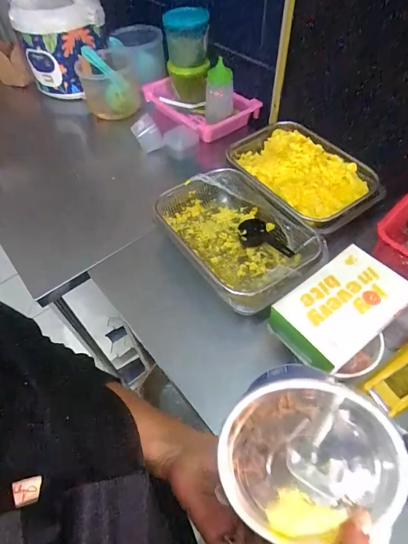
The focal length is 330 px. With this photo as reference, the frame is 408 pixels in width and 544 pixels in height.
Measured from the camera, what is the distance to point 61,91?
3.605 feet

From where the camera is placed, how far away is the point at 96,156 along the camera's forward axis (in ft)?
4.25

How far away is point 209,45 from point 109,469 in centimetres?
106.6

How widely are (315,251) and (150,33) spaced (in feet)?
3.55

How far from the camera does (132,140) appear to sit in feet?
3.71

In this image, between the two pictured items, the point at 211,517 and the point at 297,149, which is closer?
the point at 211,517

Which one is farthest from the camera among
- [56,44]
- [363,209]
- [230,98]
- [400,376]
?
[56,44]

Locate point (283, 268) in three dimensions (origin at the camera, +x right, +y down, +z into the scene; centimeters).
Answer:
(12.8, -0.5, 54.8)

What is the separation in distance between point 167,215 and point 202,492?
497 millimetres

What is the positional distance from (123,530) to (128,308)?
0.54 metres

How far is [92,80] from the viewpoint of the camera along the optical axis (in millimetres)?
1008

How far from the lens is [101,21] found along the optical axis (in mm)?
943

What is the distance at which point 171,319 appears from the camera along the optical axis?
0.72m

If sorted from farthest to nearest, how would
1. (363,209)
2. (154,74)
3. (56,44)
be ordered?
(154,74)
(56,44)
(363,209)

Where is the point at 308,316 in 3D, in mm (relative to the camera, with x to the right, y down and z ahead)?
(138, 59, 444)

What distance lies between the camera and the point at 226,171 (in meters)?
0.72

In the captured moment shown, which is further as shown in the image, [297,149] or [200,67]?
[200,67]

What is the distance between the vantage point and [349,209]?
661 mm

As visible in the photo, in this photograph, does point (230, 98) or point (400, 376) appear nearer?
point (400, 376)

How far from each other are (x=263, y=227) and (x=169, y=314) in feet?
0.89

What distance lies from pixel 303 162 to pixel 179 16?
0.52 metres

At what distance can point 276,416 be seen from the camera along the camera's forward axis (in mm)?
254

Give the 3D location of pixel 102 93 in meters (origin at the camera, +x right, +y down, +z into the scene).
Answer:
(-0.316, -0.556, 1.046)
